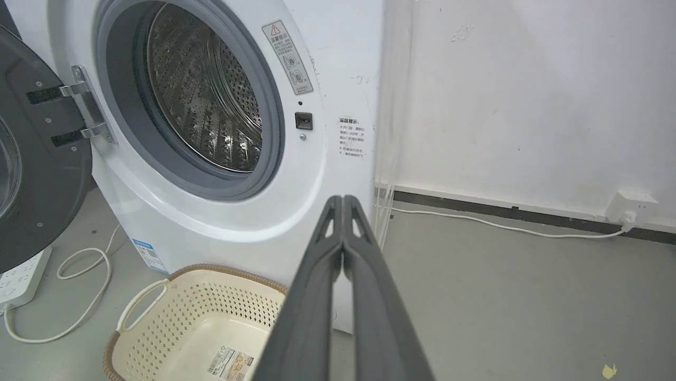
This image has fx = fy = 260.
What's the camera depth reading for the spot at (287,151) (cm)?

36.8 cm

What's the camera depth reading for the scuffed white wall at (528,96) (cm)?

66.9 cm

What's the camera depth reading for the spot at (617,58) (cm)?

57.2 cm

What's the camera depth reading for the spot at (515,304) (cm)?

62.1 cm

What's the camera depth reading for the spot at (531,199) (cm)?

80.3 cm

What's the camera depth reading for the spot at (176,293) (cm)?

54.2 cm

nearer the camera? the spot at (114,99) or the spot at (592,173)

the spot at (114,99)

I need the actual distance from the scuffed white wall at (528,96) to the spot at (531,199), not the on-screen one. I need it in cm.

32.8 cm

